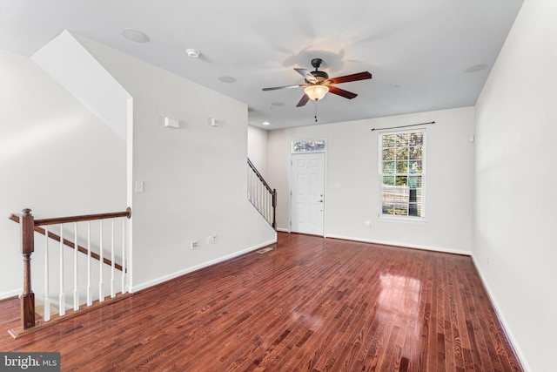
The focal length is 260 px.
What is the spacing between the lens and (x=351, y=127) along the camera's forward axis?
6.07 m

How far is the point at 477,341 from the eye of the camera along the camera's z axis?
2248 mm

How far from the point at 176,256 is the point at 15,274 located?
5.96 ft

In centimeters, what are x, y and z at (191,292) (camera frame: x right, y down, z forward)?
(-108, 131, 317)

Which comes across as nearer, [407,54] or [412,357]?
[412,357]

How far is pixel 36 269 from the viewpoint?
130 inches

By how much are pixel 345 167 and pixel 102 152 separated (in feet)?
15.8

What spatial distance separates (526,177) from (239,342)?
2643mm

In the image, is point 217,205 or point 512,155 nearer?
point 512,155

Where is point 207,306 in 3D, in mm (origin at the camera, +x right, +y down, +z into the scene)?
(-778, 1318, 2826)

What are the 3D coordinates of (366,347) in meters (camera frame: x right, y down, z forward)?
(0.74, 1.34, 2.15)

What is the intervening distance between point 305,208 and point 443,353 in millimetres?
4790

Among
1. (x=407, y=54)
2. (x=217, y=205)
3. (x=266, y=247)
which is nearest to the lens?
(x=407, y=54)

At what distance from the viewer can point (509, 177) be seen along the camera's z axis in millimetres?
2430

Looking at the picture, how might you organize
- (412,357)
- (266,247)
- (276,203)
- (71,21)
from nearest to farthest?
(412,357) < (71,21) < (266,247) < (276,203)

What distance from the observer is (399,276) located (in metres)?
3.77

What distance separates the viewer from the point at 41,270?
3334 millimetres

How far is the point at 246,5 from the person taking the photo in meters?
2.15

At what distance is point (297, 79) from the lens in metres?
3.65

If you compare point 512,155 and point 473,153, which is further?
point 473,153

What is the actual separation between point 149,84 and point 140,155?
0.93 metres

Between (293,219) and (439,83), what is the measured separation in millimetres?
4439

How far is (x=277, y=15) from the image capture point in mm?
2266
